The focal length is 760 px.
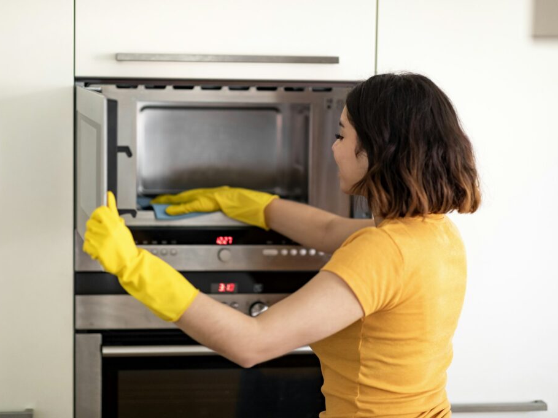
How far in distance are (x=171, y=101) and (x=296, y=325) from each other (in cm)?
63

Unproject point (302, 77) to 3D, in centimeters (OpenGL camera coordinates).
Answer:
(5, 27, -153)

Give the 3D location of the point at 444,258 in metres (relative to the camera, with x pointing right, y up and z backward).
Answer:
(0.25, -0.08, -1.14)

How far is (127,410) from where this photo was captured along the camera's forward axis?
1.53m

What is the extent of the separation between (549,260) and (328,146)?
0.54 metres

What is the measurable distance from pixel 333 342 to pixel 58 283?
2.00 ft

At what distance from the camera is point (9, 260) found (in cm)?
148

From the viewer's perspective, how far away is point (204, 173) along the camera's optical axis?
1627 mm

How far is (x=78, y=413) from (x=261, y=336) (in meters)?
0.66

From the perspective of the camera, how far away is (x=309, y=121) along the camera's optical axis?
1.56 metres

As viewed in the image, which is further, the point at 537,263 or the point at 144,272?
the point at 537,263

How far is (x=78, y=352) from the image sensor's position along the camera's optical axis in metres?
1.51

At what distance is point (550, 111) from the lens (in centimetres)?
161

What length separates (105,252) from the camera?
104 centimetres

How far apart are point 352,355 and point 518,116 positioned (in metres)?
0.73

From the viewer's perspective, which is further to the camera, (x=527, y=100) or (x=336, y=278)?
(x=527, y=100)

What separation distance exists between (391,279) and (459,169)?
0.21 m

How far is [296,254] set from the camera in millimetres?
1567

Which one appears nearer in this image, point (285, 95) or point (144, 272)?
point (144, 272)

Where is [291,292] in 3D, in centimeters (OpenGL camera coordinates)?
(3, -17, -159)

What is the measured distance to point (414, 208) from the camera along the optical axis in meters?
1.13
